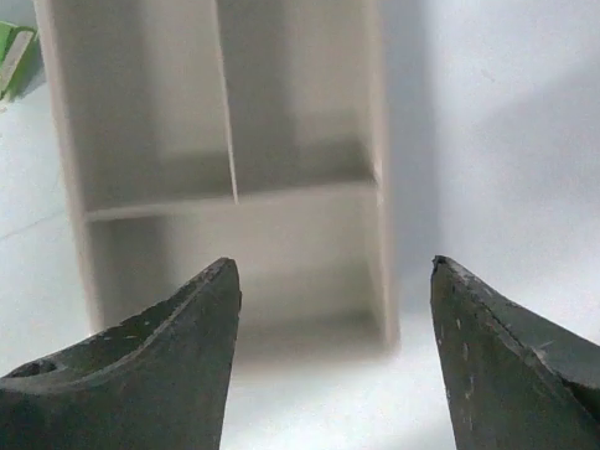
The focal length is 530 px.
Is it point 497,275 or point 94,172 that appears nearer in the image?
point 94,172

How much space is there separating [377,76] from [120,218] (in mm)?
147

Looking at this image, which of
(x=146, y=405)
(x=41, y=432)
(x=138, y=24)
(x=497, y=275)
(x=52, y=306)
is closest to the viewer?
(x=41, y=432)

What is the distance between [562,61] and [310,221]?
164mm

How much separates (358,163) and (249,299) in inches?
3.68

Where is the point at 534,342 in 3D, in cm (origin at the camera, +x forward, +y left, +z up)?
(8.5, -3.8, -1.9)

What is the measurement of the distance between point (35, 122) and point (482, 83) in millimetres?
227

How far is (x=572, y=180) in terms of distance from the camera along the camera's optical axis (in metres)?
0.295

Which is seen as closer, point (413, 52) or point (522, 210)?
point (413, 52)

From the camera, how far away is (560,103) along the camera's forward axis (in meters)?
0.285

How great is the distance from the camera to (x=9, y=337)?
28.2 centimetres

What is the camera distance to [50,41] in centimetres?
23.8

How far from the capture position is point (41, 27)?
0.773 feet

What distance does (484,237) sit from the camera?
0.297 m

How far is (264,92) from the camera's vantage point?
0.881 feet

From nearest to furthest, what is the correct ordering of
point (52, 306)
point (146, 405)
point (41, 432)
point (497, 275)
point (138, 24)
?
point (41, 432) → point (146, 405) → point (138, 24) → point (52, 306) → point (497, 275)

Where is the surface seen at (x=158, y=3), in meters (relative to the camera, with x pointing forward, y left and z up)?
(0.255, 0.067, 0.106)

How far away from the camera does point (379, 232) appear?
278mm

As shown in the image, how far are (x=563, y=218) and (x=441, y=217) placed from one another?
75 millimetres

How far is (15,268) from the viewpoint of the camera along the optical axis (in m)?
0.275

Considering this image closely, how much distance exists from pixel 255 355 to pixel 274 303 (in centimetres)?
3.1

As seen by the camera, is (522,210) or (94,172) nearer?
(94,172)

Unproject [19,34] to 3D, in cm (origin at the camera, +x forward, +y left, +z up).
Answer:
(24.0, 12.3, 8.4)
